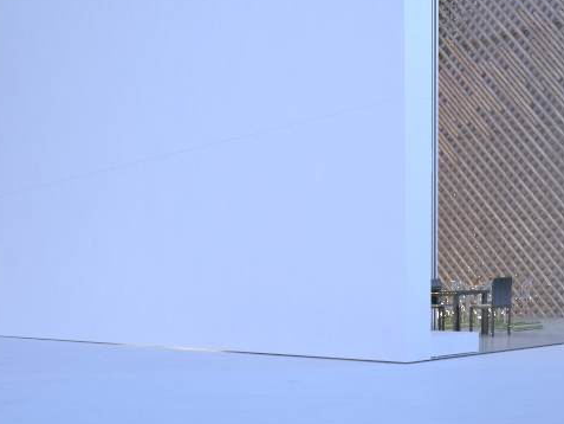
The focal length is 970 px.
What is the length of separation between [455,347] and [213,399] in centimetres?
206

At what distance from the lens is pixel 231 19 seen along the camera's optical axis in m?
7.15

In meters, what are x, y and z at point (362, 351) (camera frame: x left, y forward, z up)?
(-0.49, 6.06, -0.79)

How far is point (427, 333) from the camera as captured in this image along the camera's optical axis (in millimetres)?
5839

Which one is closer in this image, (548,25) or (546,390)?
(546,390)

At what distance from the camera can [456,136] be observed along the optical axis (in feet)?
34.4

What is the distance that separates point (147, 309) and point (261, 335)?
164 centimetres

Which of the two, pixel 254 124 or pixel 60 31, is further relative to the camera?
pixel 60 31

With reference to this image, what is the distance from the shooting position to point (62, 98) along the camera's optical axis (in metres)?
9.30

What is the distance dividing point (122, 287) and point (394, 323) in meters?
3.41

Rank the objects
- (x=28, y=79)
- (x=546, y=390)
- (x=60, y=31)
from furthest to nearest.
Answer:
(x=28, y=79)
(x=60, y=31)
(x=546, y=390)

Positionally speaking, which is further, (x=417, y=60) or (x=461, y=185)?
(x=461, y=185)

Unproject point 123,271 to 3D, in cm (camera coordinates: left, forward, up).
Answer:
(132, 856, -48)

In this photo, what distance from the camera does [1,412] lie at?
441 centimetres

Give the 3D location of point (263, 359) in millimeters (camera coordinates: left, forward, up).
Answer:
(125, 6522, -909)

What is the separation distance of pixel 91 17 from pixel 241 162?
2.34m

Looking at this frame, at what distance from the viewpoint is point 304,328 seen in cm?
653

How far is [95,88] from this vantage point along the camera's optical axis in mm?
8781

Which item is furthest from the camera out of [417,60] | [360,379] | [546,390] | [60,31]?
[60,31]

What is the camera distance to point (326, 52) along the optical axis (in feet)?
20.8

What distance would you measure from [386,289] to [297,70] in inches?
58.0

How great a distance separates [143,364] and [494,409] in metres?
3.33

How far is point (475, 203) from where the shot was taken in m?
10.3
